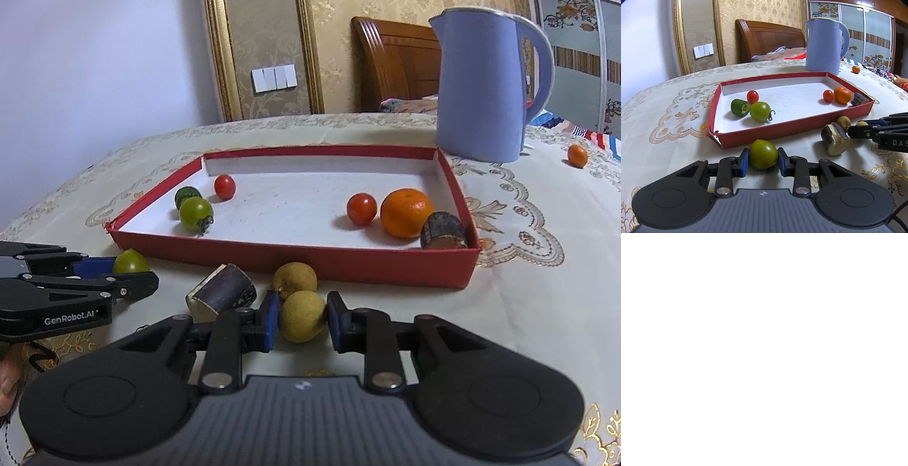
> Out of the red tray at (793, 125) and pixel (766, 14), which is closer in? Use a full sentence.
Of the red tray at (793, 125) and pixel (766, 14), nearest the camera position is the red tray at (793, 125).
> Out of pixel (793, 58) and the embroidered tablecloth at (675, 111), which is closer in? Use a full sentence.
Of pixel (793, 58) and the embroidered tablecloth at (675, 111), nearest the camera position is the embroidered tablecloth at (675, 111).
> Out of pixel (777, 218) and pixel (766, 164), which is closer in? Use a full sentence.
Of pixel (777, 218) and pixel (766, 164), nearest the camera position is pixel (777, 218).
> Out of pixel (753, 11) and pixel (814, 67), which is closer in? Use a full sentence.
Of pixel (753, 11) and pixel (814, 67), nearest the camera position is pixel (814, 67).
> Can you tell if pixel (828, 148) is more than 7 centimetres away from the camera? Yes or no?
Yes
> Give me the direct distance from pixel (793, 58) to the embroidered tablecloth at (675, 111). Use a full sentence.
A straight line from pixel (793, 58) to the embroidered tablecloth at (675, 111) would be 120.1 centimetres long.
